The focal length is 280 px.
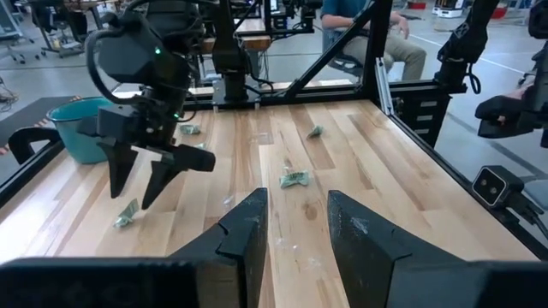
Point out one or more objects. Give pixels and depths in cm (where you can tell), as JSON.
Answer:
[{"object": "teal mug", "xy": [79, 147], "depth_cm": 50.3}, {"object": "seated person", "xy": [408, 56]}, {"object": "wooden table", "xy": [360, 162], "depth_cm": 50.2}, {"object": "sachet", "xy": [126, 213], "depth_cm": 39.1}]

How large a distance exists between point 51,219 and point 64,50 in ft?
19.77

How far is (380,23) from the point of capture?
661 millimetres

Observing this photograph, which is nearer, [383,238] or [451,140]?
[383,238]

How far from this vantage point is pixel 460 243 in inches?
13.60

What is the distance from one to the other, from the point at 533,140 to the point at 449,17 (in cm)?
359.0

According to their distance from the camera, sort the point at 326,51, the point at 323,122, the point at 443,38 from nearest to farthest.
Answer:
1. the point at 323,122
2. the point at 326,51
3. the point at 443,38

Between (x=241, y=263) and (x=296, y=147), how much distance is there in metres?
0.50

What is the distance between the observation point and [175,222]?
396mm

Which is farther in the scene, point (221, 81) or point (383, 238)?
point (221, 81)

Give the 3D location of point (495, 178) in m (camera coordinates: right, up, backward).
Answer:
(0.302, -0.030, -0.378)

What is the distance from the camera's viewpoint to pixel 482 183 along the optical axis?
39.7 cm

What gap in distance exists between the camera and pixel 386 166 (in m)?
0.49

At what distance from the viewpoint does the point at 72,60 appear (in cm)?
482.1

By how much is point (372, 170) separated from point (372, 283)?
436mm

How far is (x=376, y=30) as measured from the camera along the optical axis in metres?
0.67

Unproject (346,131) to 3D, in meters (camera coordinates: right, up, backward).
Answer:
(0.154, 0.055, -0.607)

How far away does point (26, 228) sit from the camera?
39.0 cm
